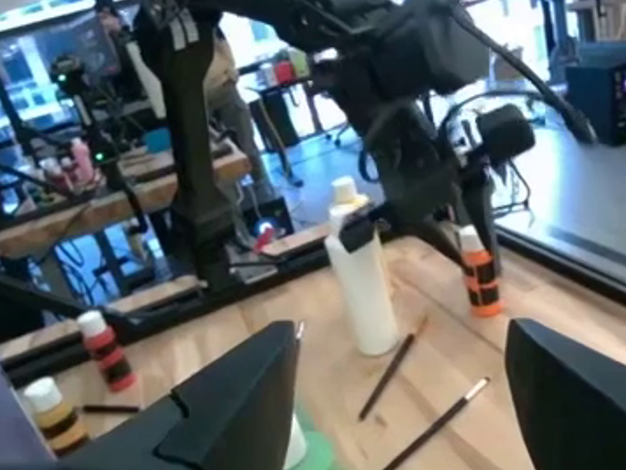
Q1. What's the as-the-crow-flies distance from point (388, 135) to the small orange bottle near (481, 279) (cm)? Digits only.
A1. 22.4

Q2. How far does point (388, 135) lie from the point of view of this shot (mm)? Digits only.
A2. 459

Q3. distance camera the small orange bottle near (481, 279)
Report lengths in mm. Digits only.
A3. 599

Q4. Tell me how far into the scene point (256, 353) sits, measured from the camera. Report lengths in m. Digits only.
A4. 0.088

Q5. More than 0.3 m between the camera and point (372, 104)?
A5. Yes

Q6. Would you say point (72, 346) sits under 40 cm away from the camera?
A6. No

